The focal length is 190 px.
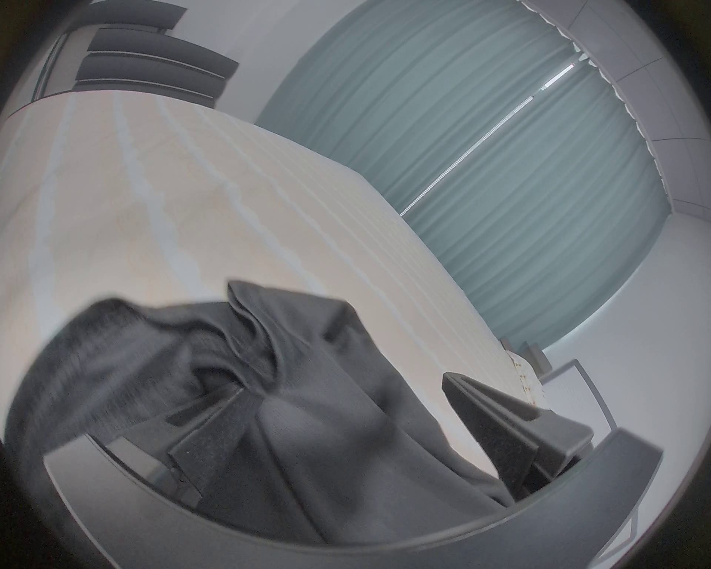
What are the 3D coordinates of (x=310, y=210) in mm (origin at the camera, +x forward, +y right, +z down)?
(239, -58, -96)

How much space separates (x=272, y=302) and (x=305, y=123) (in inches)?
70.75

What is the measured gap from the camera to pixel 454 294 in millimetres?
701

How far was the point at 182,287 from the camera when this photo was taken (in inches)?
3.06

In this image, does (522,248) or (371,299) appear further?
(522,248)

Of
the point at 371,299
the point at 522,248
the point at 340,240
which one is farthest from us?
the point at 522,248

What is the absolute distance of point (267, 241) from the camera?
0.15 meters

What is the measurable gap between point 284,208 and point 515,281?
62.80 inches

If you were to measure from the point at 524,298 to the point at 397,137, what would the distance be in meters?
1.51

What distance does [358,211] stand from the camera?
41.4 centimetres

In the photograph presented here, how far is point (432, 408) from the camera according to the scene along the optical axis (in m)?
0.16

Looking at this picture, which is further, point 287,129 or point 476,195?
point 287,129

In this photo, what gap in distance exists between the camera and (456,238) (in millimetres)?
1232

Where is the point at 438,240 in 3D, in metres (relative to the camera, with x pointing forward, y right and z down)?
(1.280, 0.593, -0.311)

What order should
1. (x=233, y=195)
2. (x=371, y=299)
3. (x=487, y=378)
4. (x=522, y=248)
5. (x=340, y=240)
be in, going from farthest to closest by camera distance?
(x=522, y=248) → (x=487, y=378) → (x=340, y=240) → (x=371, y=299) → (x=233, y=195)

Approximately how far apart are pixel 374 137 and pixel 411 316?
1422 mm

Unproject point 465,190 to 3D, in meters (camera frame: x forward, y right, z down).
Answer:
(1.098, 0.740, -0.625)

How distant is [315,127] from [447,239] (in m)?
1.35

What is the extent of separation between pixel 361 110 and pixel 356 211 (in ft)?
4.34

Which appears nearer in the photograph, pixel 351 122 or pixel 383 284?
pixel 383 284

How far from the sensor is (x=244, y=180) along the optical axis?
17.4cm

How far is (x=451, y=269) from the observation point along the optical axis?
1313mm

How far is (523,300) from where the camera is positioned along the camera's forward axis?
3.899 feet
